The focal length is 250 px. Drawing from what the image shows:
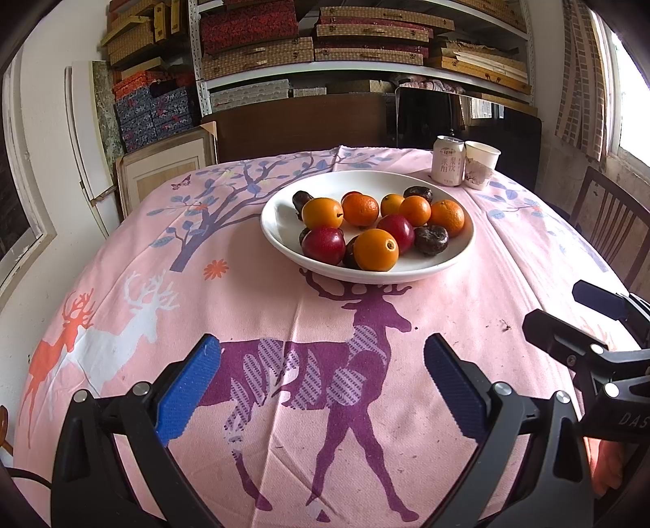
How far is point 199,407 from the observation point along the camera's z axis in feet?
0.481

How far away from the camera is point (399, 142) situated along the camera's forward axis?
3.298ft

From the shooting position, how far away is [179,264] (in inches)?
10.96

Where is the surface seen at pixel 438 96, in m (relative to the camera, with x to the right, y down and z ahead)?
(0.536, -0.783, 0.853)

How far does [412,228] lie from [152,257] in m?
0.333

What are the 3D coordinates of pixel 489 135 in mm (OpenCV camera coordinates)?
(868, -681, 938)

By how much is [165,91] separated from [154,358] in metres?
1.495

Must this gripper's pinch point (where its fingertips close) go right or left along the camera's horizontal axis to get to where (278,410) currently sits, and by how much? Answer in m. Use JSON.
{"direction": "left", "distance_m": 0.029}

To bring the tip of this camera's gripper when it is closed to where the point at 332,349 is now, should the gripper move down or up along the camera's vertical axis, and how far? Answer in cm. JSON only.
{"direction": "down", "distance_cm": 2.8}

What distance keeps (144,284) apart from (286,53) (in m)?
1.128

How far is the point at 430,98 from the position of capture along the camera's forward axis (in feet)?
2.842

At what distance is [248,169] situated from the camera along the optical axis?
0.518 metres

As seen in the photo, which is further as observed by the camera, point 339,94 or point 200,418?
point 339,94

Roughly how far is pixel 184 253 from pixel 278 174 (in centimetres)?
27.1

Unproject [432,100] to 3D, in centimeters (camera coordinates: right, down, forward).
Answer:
(50.6, -75.9, 87.1)

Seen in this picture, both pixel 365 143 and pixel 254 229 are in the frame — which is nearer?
pixel 254 229

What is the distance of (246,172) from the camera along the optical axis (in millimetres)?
508

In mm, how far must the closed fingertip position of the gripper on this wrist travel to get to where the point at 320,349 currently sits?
62

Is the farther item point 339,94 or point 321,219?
point 339,94

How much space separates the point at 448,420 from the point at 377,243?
141 mm

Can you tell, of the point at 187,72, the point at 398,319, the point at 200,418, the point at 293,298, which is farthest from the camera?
the point at 187,72

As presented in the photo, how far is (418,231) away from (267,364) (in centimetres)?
19.1

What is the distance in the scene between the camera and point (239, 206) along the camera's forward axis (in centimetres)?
38.0

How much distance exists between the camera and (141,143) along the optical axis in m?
1.028

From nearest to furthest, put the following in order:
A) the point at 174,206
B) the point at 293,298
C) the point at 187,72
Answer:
the point at 293,298 → the point at 174,206 → the point at 187,72

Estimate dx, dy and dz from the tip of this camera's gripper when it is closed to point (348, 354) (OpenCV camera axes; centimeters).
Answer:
(2.1, 3.1, 5.0)

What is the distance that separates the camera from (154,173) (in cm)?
101.3
